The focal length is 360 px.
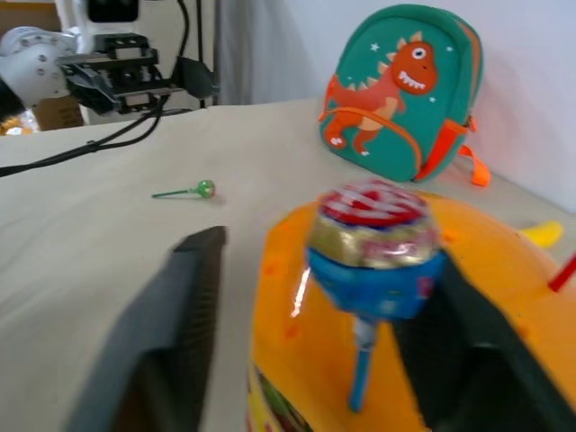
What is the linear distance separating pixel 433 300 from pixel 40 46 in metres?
0.400

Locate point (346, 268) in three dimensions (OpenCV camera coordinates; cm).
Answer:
(1.3, 1.0, 6.7)

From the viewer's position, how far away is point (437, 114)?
0.623m

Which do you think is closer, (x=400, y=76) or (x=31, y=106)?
(x=31, y=106)

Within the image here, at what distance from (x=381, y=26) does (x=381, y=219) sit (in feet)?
2.321

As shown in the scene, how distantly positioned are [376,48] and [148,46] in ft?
1.604

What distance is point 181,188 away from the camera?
1.820 feet

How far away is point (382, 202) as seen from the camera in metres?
0.074

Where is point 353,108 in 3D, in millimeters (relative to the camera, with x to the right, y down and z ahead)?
(145, -206, 690)

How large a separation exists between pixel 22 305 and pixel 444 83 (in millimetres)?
691

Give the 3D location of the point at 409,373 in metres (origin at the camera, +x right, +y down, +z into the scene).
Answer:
(0.029, 0.035, 0.077)

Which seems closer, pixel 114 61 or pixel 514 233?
pixel 514 233

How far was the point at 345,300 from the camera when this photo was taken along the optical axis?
0.068m

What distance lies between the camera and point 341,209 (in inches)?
2.85

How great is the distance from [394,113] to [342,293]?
2.150 feet

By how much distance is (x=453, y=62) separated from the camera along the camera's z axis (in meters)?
0.603

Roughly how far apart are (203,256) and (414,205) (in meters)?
0.047

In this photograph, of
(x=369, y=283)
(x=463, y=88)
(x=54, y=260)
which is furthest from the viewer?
(x=463, y=88)

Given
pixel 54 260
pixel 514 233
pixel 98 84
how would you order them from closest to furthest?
1. pixel 514 233
2. pixel 98 84
3. pixel 54 260

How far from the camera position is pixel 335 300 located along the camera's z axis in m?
0.070

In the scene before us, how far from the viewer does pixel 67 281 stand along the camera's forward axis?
400 millimetres

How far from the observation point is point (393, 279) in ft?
0.214

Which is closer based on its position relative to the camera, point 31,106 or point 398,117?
point 31,106
